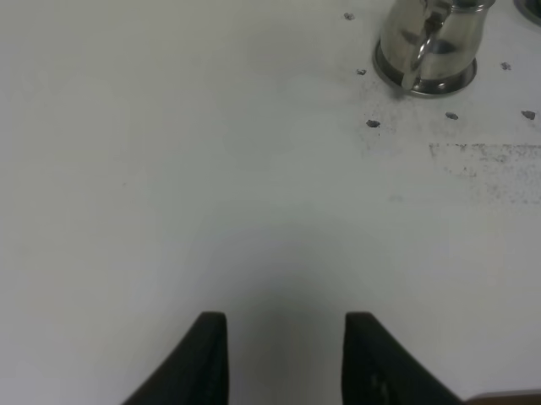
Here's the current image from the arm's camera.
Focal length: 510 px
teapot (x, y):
[433, 38]
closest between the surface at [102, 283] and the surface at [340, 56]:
the surface at [102, 283]
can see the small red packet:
0
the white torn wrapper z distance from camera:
not in this picture
